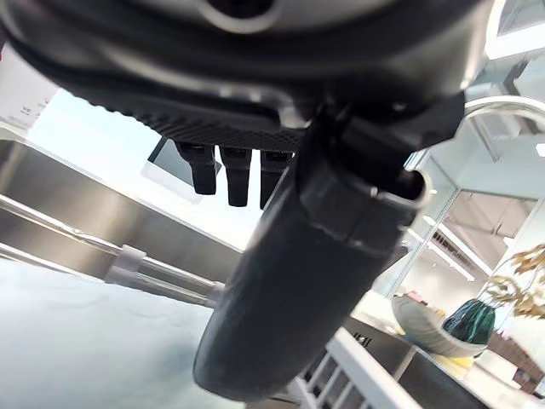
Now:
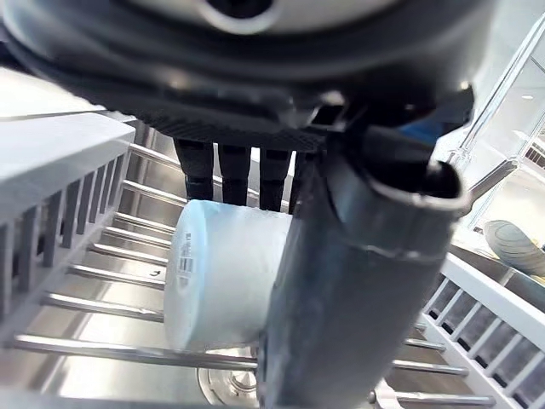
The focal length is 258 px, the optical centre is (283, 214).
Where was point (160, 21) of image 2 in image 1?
on the gripper
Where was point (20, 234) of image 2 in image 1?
out of view
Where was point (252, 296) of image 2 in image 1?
out of view
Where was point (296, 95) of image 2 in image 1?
on the gripper
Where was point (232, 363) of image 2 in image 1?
out of view
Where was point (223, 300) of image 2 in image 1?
out of view
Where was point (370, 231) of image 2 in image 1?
on the gripper
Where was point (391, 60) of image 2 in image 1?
on the gripper
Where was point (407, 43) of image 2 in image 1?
on the gripper
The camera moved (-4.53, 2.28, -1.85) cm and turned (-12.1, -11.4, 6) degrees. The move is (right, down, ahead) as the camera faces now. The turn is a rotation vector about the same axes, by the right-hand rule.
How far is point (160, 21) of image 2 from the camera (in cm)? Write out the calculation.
Match in image 1: it moves with the camera, so can't triangulate
Depth by eye ≈ 3.7 cm
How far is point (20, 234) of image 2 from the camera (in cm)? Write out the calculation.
Match in image 1: out of view, so can't triangulate
Depth by eye ≈ 9.4 cm
